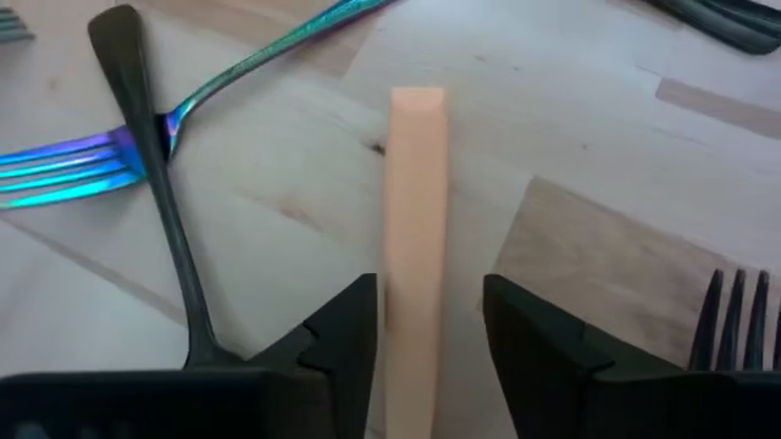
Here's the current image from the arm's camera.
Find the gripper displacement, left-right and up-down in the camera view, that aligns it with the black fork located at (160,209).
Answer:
Left by 86 mm, up by 16 mm
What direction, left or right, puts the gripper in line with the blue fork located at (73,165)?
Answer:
Left
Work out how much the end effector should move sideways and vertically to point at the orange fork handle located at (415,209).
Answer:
Left by 4 mm, up by 18 mm
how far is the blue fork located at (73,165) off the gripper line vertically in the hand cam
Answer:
Up by 28 mm
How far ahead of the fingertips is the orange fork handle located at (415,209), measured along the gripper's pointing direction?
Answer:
18 mm
